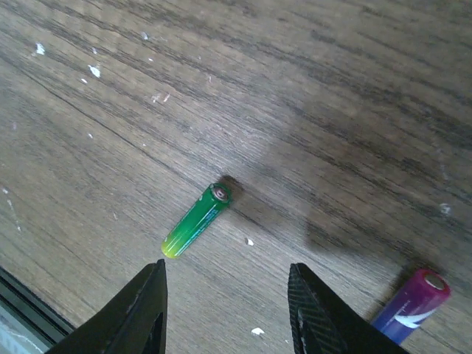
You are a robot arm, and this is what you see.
Prompt: Estimate the camera's range to the purple battery at (425, 291). I need it in inches. A rough figure will do.
Response: 3

Prompt: Would moving the gripper 0.3 inches in its pointing direction leave it still before the tiny green cylindrical battery at (215, 199)?
Response: yes

Prompt: how much do we shift the wrist sideways to center the fingers on the purple battery at (425, 291)
I need it in inches. A rough figure will do.
Response: right: 2

